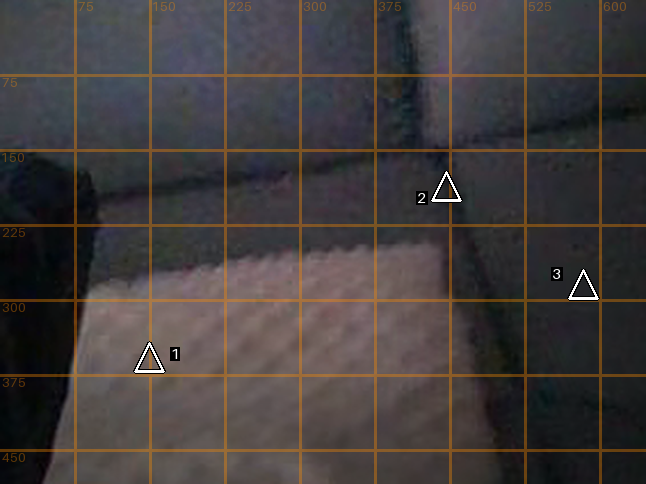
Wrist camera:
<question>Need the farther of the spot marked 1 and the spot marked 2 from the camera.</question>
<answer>spot marked 2</answer>
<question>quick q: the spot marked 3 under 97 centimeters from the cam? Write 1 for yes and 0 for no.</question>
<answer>1</answer>
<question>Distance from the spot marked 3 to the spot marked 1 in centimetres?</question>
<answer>28.4</answer>
